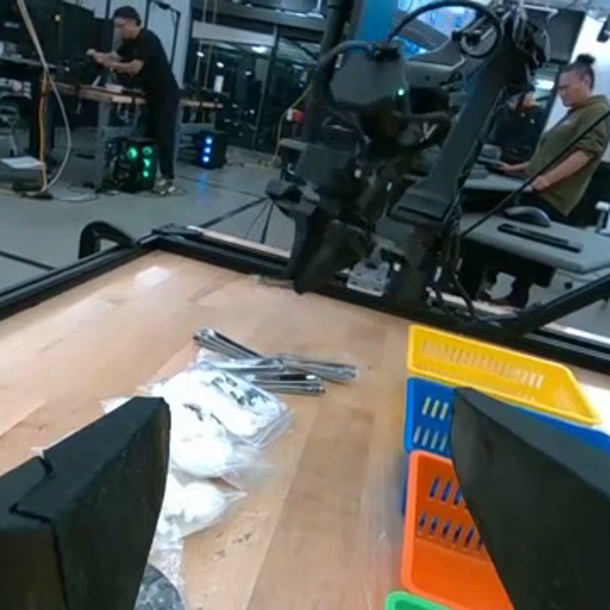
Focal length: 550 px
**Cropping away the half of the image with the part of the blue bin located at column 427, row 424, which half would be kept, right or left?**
left

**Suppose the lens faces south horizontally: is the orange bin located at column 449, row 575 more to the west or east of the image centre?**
west

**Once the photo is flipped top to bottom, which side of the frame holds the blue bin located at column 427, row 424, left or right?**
right

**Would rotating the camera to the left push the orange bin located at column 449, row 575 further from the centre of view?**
yes

